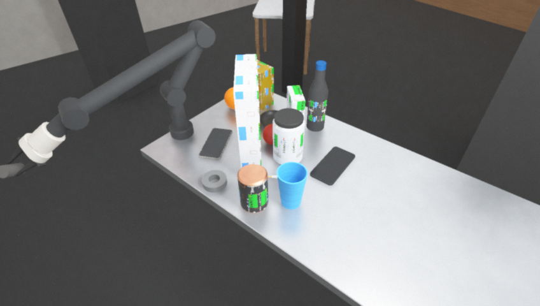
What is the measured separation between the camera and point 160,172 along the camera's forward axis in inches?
72.64

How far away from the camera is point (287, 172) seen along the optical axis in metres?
0.84

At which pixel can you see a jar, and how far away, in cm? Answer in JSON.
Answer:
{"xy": [288, 135], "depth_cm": 89.3}

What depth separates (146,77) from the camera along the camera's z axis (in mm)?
880

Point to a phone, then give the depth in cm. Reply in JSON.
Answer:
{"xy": [332, 166], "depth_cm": 96.1}

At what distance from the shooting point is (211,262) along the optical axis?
1430 millimetres

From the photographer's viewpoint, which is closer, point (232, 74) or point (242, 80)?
point (242, 80)

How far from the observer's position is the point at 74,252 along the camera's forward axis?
58.06 inches

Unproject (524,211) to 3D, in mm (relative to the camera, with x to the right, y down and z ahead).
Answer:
(647, 150, 839)

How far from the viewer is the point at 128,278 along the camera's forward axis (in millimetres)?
1381

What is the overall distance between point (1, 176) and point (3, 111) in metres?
1.93

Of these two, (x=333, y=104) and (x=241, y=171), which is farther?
(x=333, y=104)

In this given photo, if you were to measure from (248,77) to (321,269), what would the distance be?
0.47m

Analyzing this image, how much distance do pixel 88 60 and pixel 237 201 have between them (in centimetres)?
202.3

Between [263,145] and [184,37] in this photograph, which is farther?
[263,145]

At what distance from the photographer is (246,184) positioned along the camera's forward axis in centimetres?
77.8

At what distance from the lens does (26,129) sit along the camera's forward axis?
2.16 metres

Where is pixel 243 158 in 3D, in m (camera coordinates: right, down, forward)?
(-0.071, 0.014, 0.884)

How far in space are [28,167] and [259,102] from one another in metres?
0.70
